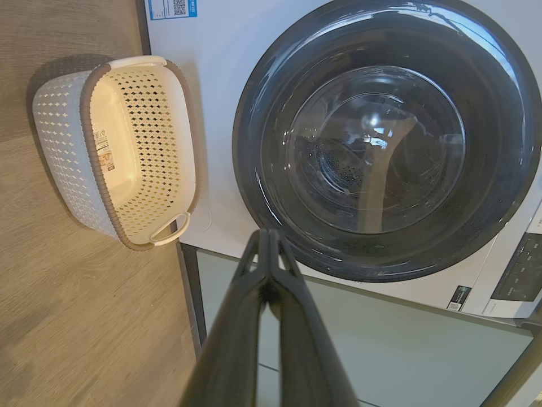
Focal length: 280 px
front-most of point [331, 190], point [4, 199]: Point [4, 199].
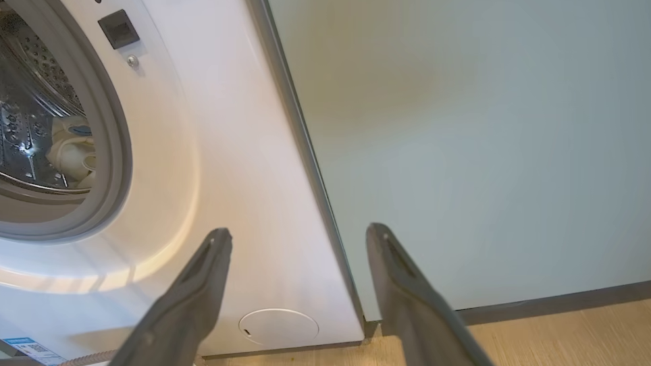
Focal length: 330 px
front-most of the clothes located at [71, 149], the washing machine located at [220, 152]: The washing machine.
